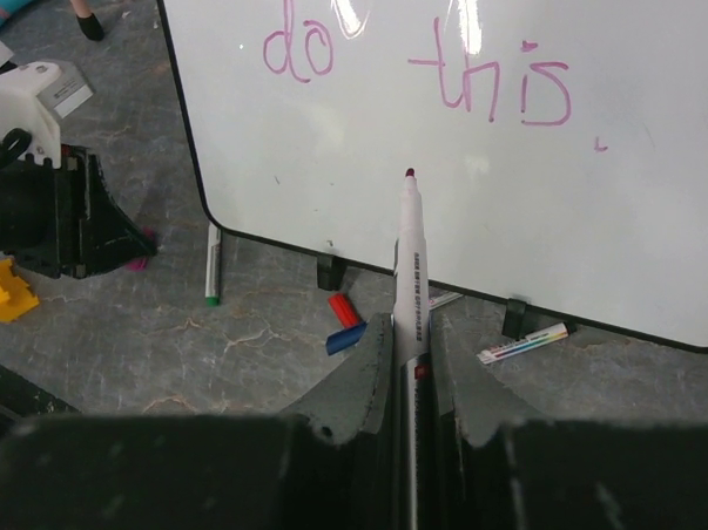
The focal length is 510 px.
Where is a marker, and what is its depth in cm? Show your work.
Position in the image: (213, 267)
Opposite edges: (212, 305), (214, 225)
Apparent size = √((214 − 212)² + (305 − 225)²) = 80 px
Real size ≈ 7.2 cm
Distance from the camera = focal length × real size ÷ apparent size = 510 × 7.2 ÷ 80 = 45.9 cm
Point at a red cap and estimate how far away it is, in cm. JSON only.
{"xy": [341, 304], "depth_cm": 41.0}
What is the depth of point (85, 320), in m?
0.471
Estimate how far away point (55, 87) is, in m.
0.351
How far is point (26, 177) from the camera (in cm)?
35.4
